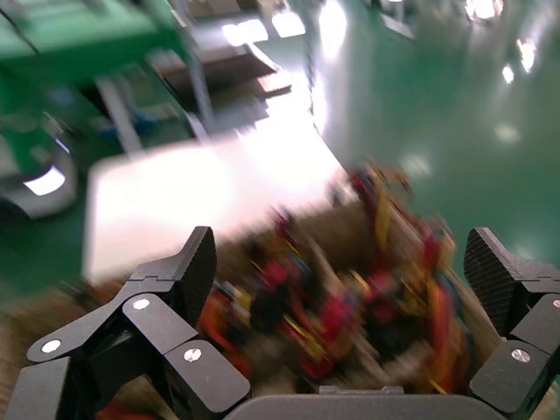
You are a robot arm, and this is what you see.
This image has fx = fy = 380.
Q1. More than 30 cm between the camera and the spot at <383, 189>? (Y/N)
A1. Y

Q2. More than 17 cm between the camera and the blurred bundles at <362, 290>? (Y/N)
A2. Y

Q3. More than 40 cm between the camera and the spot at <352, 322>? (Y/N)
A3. N

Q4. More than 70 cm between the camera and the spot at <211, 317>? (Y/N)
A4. N

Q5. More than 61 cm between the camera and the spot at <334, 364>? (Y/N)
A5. N

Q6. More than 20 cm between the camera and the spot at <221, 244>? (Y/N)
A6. Y

